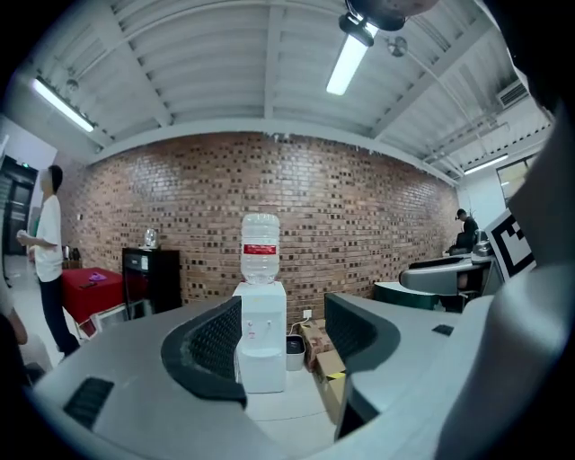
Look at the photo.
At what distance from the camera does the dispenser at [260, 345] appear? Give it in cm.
That's 65.9 cm.
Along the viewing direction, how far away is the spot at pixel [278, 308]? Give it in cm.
Maybe 68.0 cm.
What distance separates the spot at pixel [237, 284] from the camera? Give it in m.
It's roughly 1.192 m from the lens.
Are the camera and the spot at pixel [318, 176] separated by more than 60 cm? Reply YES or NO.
YES
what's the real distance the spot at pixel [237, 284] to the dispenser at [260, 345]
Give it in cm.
Roughly 63.9 cm in a straight line.
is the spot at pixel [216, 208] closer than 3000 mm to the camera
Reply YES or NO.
YES
